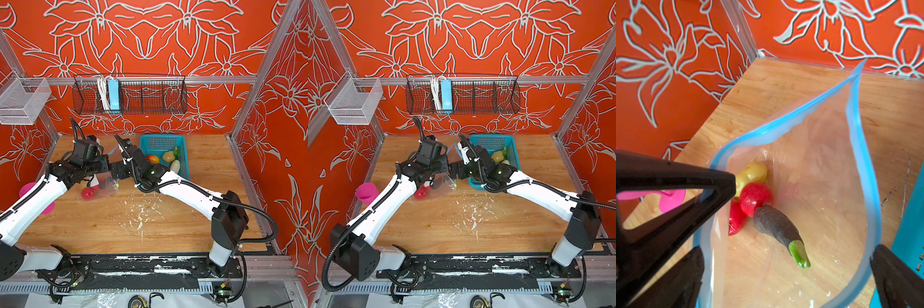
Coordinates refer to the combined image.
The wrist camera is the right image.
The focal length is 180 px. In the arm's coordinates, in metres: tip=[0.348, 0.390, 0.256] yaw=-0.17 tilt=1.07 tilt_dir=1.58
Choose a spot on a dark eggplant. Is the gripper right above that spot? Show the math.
Dark eggplant: pixel (774, 224)
Spot straight below the gripper: (833, 268)
Gap right in the picture ≈ -0.053 m
Gap up in the picture ≈ 0.041 m
Picture right, in the arm's axes = (cos(yaw), sin(yaw)) = (cos(-0.17), sin(-0.17)) = (0.986, -0.169)
Picture up, in the arm's axes = (-sin(yaw), cos(yaw)) = (0.169, 0.986)
Move = gap right × picture right + gap up × picture up = -0.053 × (0.986, -0.169) + 0.041 × (0.169, 0.986) = (-0.045, 0.049) m
Target = tip + move = (0.348, 0.390) + (-0.045, 0.049) = (0.303, 0.439) m
Distance to move = √((-0.045)² + 0.049²) = 0.067 m
Lined up (within 0.02 m)? 0.067 ≥ 0.02, so no
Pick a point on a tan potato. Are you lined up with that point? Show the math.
Tan potato: pixel (751, 172)
Spot straight below the gripper: (833, 268)
Gap right in the picture ≈ -0.134 m
Gap up in the picture ≈ 0.153 m
Picture right, in the arm's axes = (cos(yaw), sin(yaw)) = (cos(-0.17), sin(-0.17)) = (0.986, -0.169)
Picture up, in the arm's axes = (-sin(yaw), cos(yaw)) = (0.169, 0.986)
Move = gap right × picture right + gap up × picture up = -0.134 × (0.986, -0.169) + 0.153 × (0.169, 0.986) = (-0.106, 0.174) m
Target = tip + move = (0.348, 0.390) + (-0.106, 0.174) = (0.242, 0.564) m
Distance to move = √((-0.106)² + 0.174²) = 0.204 m
Lined up (within 0.02 m)? 0.204 ≥ 0.02, so no
